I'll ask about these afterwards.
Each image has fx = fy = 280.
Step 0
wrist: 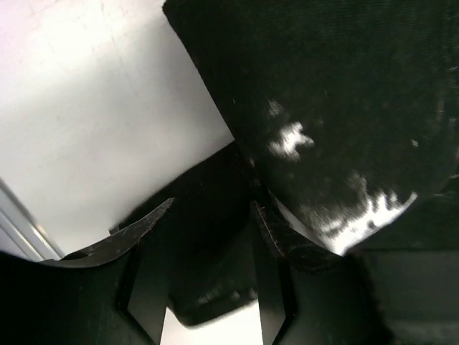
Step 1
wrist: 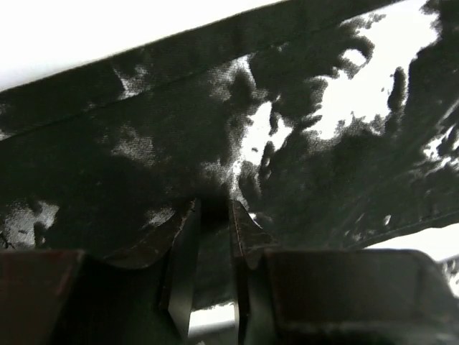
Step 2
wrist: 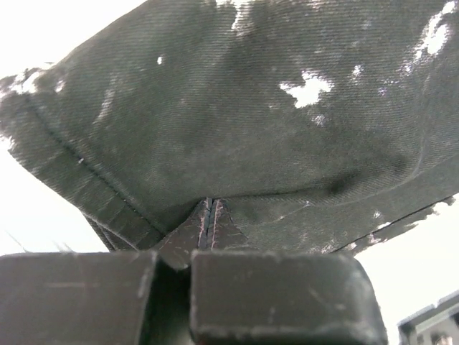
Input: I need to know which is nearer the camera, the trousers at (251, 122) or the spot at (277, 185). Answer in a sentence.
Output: In the depth comparison of the trousers at (251, 122) and the spot at (277, 185), the closer one is the trousers at (251, 122).
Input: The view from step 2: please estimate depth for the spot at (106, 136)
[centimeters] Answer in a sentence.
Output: The spot at (106, 136) appears at a camera distance of 12.0 centimetres.
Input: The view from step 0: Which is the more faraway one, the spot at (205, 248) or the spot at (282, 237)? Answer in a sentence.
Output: Of the spot at (205, 248) and the spot at (282, 237), the one farther from the camera is the spot at (205, 248).
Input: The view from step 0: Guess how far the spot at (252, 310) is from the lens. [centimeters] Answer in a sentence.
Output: The spot at (252, 310) has a depth from the camera of 23.0 centimetres.
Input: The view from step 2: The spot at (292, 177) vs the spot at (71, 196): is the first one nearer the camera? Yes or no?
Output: no
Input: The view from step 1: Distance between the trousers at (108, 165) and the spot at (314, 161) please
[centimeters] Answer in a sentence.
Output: The vector from the trousers at (108, 165) to the spot at (314, 161) has a length of 10.7 centimetres.
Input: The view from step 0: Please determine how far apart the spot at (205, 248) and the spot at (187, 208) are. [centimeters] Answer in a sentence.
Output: As the crow flies, the spot at (205, 248) to the spot at (187, 208) is 3.0 centimetres.
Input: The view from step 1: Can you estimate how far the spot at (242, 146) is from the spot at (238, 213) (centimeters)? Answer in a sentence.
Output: The segment joining the spot at (238, 213) and the spot at (242, 146) has a length of 3.9 centimetres.
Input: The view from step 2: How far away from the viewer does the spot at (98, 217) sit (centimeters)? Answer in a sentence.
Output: By my estimate, the spot at (98, 217) is 13.2 centimetres from the camera.
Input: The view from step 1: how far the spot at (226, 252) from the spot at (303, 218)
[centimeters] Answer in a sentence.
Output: The real-world distance between the spot at (226, 252) and the spot at (303, 218) is approximately 5.0 centimetres.
